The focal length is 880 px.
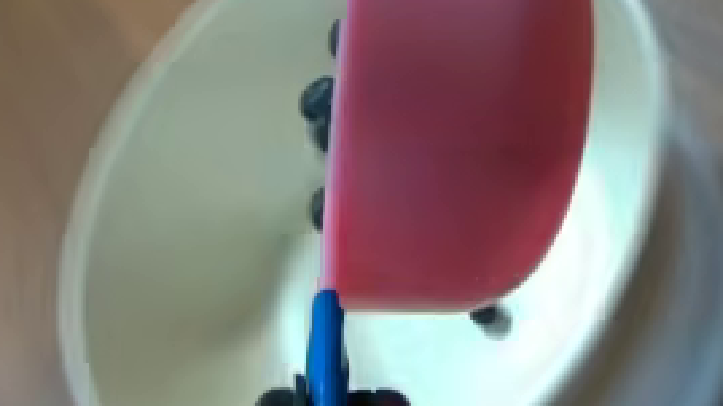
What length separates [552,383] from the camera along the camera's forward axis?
0.159 meters

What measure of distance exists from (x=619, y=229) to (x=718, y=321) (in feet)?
0.109

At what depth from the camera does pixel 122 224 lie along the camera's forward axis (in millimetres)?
260

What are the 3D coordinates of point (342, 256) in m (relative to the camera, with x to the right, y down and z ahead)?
(-0.002, 0.006, 0.111)

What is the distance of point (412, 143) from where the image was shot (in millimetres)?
109

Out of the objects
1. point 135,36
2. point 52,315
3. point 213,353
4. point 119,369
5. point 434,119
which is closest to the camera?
point 434,119

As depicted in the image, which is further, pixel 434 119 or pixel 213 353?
pixel 213 353

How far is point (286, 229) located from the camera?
294mm

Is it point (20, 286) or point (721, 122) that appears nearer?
point (721, 122)

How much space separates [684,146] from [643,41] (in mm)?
86

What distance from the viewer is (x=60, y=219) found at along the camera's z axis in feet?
1.449

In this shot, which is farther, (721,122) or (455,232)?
(721,122)

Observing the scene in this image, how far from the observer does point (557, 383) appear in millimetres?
159

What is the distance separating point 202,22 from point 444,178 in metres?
0.174

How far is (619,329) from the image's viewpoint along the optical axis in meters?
0.171

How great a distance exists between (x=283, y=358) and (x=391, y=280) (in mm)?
166

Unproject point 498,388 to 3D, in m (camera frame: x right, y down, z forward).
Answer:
(0.036, 0.048, 0.236)

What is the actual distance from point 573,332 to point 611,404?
0.024 meters

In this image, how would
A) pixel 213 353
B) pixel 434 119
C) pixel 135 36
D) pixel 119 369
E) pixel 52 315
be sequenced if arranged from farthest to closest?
1. pixel 135 36
2. pixel 52 315
3. pixel 213 353
4. pixel 119 369
5. pixel 434 119

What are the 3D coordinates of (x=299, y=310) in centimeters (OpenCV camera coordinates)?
(-2.0, 3.4, 28.2)

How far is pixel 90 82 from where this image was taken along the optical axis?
18.98 inches

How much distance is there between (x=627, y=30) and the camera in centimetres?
18.6

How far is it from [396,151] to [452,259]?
0.016 meters
